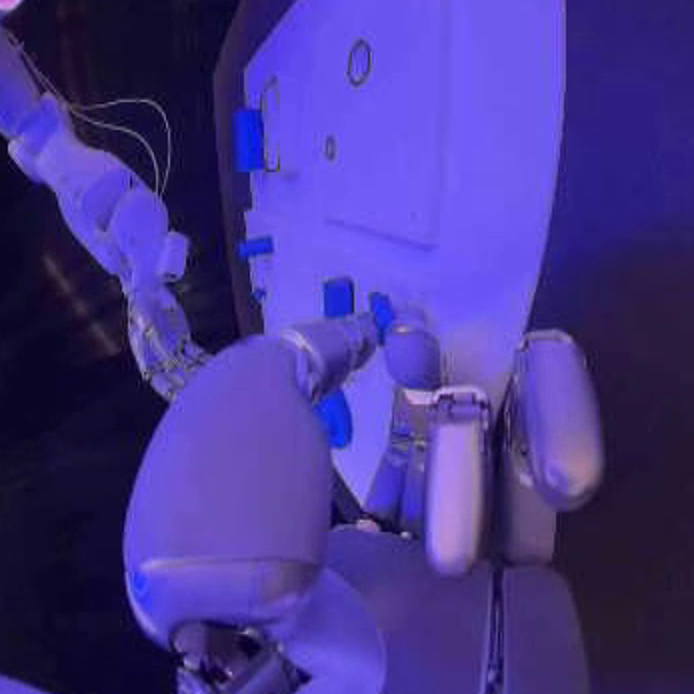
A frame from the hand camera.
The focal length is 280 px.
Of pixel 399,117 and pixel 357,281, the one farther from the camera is pixel 357,281.
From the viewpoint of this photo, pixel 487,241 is 10.3 centimetres away.
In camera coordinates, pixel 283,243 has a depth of 27.8 centimetres.
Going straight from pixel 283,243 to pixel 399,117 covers 18.6 centimetres.
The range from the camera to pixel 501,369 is 10.9 centimetres.
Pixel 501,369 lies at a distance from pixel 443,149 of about 8.2 centimetres.
